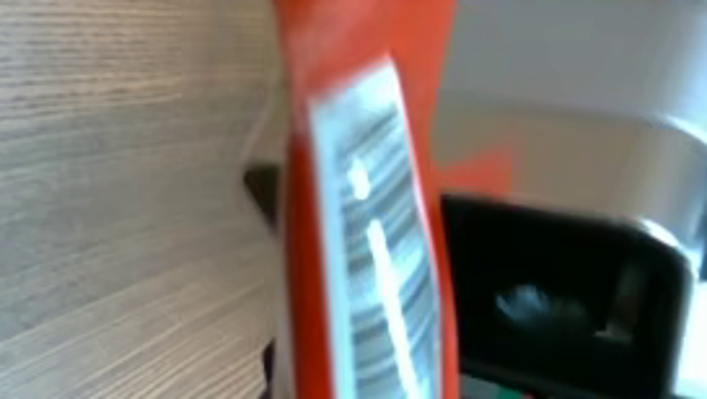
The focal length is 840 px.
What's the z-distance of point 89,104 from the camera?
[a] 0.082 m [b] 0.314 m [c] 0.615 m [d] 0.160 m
b

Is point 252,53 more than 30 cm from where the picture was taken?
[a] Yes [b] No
a

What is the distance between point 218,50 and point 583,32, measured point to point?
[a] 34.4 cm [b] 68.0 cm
a

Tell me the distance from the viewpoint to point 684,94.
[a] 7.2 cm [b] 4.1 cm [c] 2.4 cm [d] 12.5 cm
a

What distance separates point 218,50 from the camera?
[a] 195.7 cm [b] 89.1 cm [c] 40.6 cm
c

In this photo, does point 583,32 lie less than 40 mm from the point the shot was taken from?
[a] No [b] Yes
a

